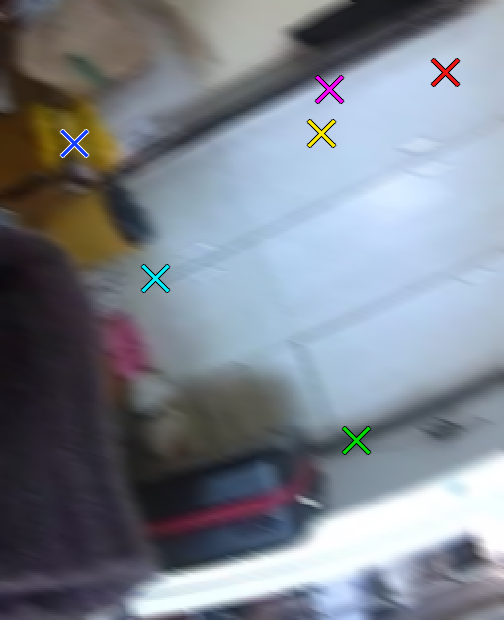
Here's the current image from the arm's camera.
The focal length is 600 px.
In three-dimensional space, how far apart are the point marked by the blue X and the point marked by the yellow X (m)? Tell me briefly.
It comes to 0.81 metres.
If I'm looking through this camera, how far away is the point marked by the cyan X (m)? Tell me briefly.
The camera is 1.99 metres from the point marked by the cyan X.
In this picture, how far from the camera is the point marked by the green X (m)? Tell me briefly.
I'd say 1.97 metres.
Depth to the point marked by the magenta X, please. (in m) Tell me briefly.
Around 1.79 metres.
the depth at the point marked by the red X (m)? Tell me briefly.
It's roughly 1.71 metres from the lens.
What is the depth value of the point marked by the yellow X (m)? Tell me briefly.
It's about 1.82 metres away.
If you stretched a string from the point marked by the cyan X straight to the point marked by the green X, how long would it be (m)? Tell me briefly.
It's about 0.86 metres.
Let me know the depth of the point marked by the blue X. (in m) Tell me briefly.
Looks like 1.89 metres.
